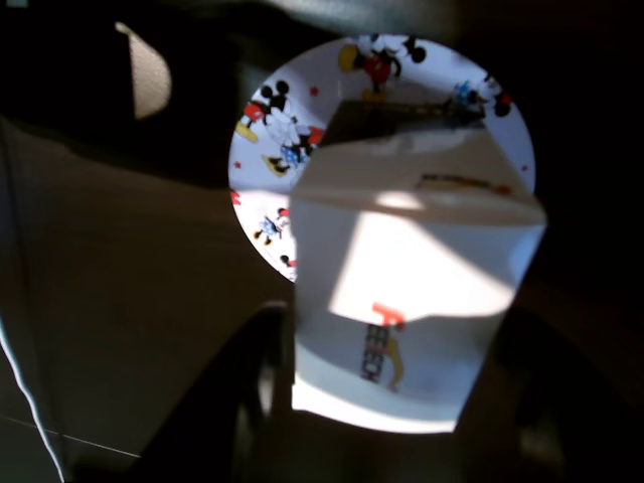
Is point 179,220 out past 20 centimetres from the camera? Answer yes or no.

no

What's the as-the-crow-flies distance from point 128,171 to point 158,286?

7.6 centimetres

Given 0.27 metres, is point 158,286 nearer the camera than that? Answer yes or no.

yes

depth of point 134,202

14.8 centimetres

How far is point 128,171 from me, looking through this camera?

14.1 centimetres

